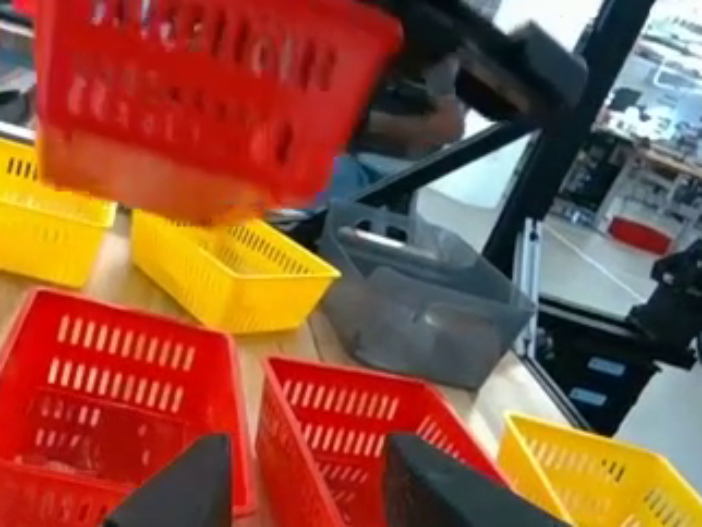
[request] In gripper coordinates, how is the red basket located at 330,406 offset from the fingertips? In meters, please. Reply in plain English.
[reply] In gripper coordinates, the offset from the fingertips to the red basket located at 330,406 is 0.035 meters right, 0.121 meters down and 0.284 meters forward.
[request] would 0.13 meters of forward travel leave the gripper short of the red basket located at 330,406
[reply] yes
